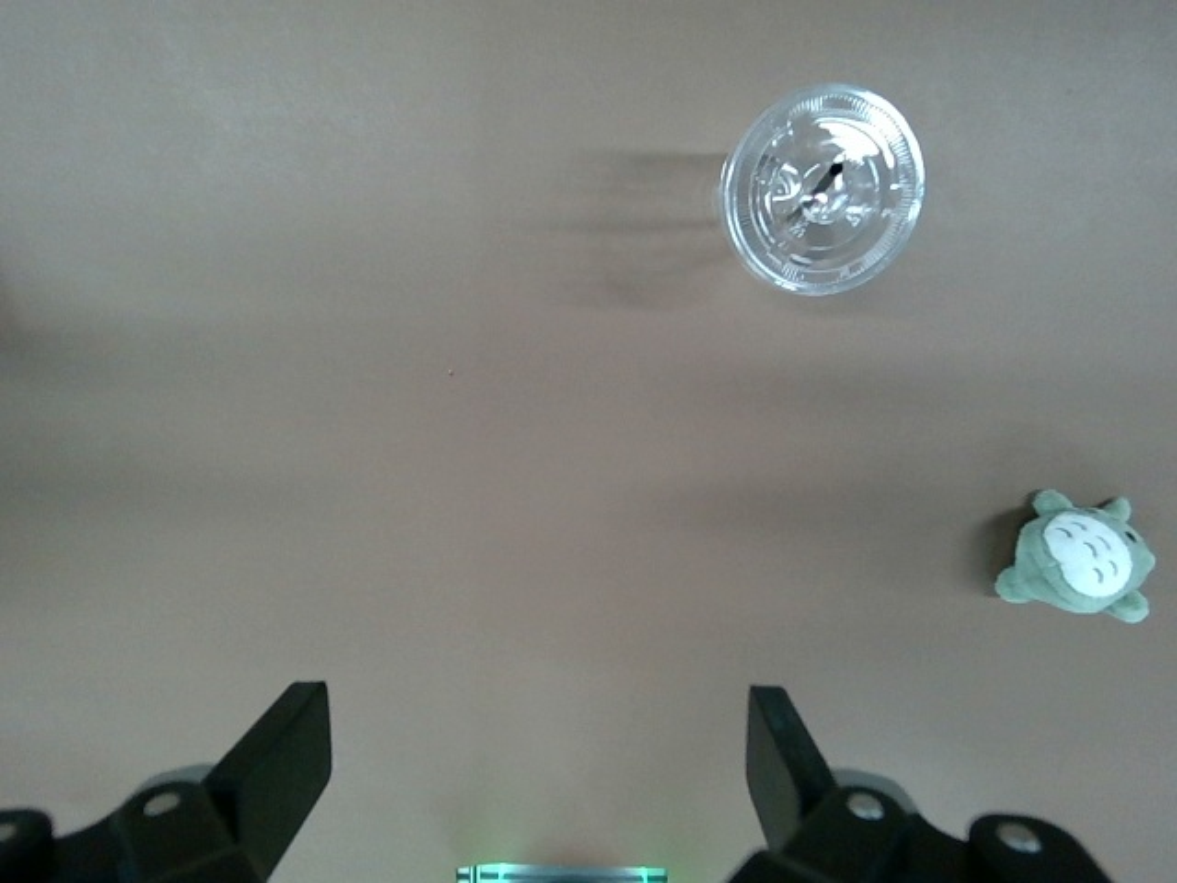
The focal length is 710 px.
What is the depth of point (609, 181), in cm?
47.6
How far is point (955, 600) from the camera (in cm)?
58.2
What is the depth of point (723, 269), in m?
0.496
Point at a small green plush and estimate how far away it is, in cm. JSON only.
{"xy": [1080, 561], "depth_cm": 50.1}
